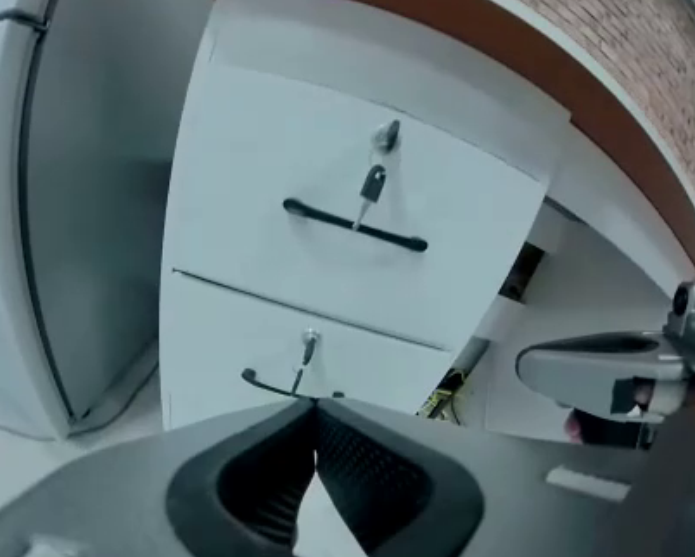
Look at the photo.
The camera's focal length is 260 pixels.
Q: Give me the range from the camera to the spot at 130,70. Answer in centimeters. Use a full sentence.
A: The distance from the camera to the spot at 130,70 is 25.7 cm.
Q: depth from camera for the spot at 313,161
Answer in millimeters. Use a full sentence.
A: Seen from the camera, the spot at 313,161 lies at a depth of 185 mm.
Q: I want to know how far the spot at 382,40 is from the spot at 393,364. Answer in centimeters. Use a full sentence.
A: The direct distance between the spot at 382,40 and the spot at 393,364 works out to 29.5 cm.
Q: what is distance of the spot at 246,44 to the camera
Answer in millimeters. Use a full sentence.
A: From the lens, the spot at 246,44 is about 150 mm away.
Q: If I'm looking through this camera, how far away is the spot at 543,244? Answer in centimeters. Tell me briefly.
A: The spot at 543,244 sits 69.1 cm from the camera.
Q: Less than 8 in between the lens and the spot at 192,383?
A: no
